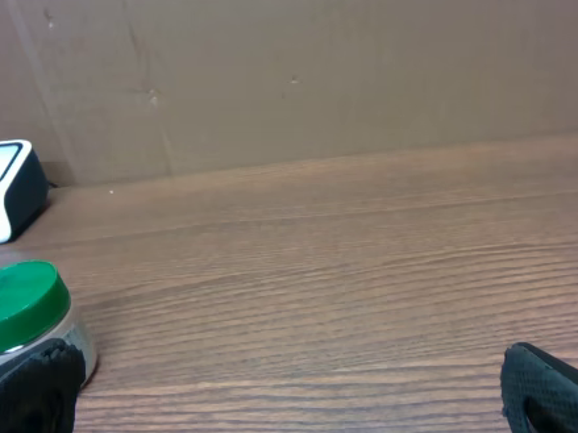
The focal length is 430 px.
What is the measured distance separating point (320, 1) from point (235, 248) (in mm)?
322

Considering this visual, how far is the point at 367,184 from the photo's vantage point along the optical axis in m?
0.53

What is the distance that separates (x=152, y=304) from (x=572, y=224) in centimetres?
40.6

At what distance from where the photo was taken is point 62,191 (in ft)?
2.07

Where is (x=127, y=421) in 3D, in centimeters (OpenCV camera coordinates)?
(-10.6, 13.5, 28.4)

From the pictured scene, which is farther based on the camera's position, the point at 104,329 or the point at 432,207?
the point at 432,207

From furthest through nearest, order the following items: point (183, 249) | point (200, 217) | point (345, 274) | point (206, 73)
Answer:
point (206, 73)
point (200, 217)
point (183, 249)
point (345, 274)

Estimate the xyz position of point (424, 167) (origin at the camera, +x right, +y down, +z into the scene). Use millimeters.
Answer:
(179, -64, 558)

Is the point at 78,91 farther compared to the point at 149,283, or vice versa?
the point at 78,91

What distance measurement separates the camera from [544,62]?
56.0cm

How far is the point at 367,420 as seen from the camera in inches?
10.35

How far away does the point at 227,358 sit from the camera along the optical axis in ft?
1.05

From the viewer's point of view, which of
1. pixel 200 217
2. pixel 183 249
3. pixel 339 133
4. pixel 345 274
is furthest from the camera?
pixel 339 133

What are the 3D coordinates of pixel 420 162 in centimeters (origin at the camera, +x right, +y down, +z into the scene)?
(17.8, -7.3, 57.1)

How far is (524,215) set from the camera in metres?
0.43

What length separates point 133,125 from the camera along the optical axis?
0.60m

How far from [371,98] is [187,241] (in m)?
0.32

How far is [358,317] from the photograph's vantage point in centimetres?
33.8

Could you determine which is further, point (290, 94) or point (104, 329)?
point (290, 94)

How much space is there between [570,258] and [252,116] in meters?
0.41

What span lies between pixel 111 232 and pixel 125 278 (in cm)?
10.5

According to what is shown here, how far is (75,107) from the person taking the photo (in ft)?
1.92

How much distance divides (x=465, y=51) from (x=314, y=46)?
20.1cm
